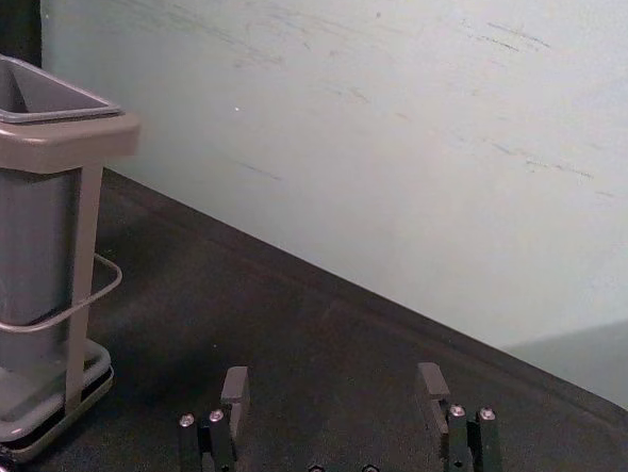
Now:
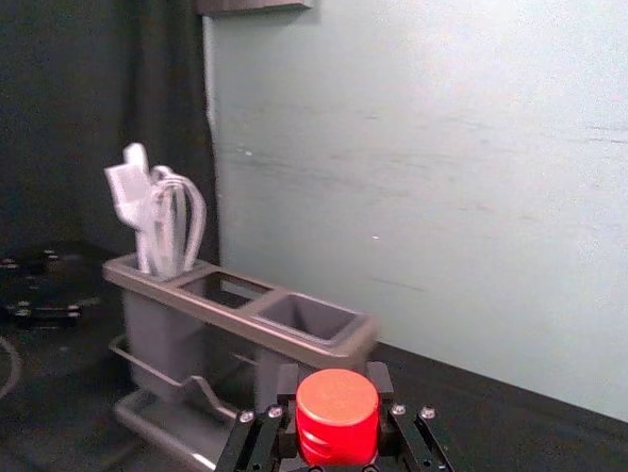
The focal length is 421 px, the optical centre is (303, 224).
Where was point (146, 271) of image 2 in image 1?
out of view
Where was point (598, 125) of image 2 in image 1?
[498, 22]
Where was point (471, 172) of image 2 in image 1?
[356, 49]
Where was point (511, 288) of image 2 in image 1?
[369, 190]
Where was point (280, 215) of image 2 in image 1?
[124, 60]
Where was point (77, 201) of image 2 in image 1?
out of view
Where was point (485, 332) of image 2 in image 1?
[333, 234]
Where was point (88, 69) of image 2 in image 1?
out of view
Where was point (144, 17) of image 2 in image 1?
out of view
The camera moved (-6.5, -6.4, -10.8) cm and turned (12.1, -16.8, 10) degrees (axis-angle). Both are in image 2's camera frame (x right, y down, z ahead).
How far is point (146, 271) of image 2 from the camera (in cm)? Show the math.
In image 1: out of view, so can't triangulate
Depth ≈ 37.1 cm
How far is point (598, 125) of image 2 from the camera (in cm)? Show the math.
In image 1: (498, 22)
Lens distortion: small
Corrected for the turn = (498, 22) rotated by (-12.1, 16.8, -10) degrees = (610, 53)
Disparity in y = 53 - 125 = -72 px
Pixels from centre = 53 - 224 = -171 px
Depth = (focal length × move down - pixels from centre × move ahead) / disparity = (421 × (-6.4) - (-171) × (-10.8)) / (-72) = (-2694.4 - 1846.8) / (-72) = -4541.2 / (-72) = 63.1 cm
